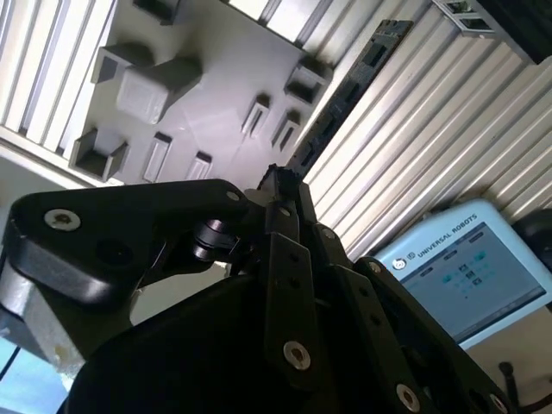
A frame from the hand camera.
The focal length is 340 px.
distance camera the ram near (345, 96)
[cm] Number only. Answer: 14.4
How far away does the point at (325, 237) sit from the point where this was shot in cm? Number only. Answer: 12.3
Which one's further back, the point at (484, 332) or the point at (131, 379)? Answer: point at (484, 332)
Tell me how far into the scene the point at (480, 106) sits, measured from the camera. [cm] Number only. Answer: 35.9
closest to cam between the point at (347, 47) and the point at (381, 276)? Answer: point at (381, 276)
